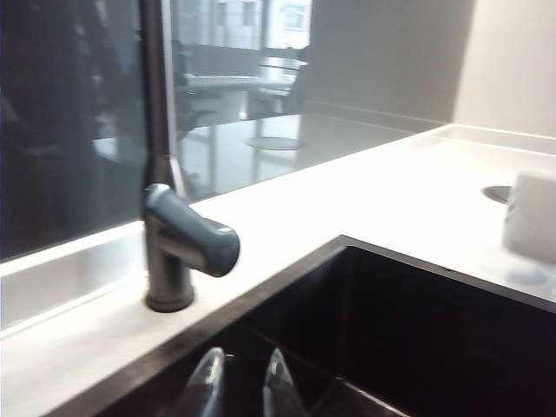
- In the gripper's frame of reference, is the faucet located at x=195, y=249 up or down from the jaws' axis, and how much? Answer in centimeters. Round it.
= down 10
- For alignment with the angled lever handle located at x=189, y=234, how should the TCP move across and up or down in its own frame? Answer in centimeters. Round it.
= left 6; down 7
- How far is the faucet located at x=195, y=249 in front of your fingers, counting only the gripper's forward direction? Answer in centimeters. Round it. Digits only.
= 19
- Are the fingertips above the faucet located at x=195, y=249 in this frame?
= no
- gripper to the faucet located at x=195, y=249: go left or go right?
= left
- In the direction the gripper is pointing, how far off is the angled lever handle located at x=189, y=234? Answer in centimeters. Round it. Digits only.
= 18
